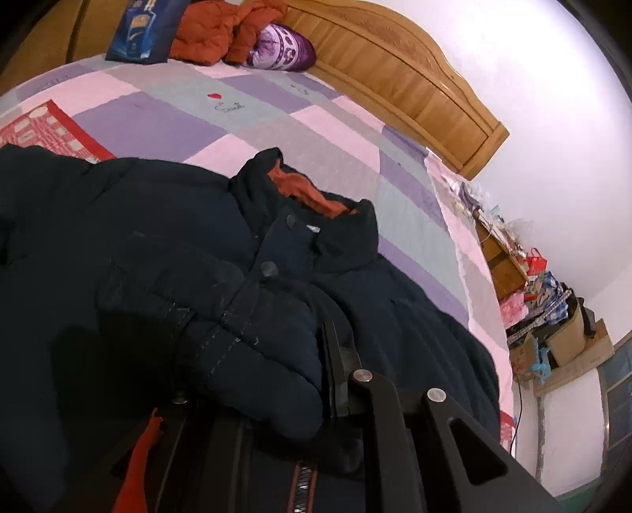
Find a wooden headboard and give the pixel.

395,79

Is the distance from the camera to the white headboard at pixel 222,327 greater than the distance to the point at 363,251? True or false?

No white headboard visible

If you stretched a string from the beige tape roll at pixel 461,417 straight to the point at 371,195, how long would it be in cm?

Not in view

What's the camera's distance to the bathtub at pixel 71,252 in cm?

No bathtub in this image

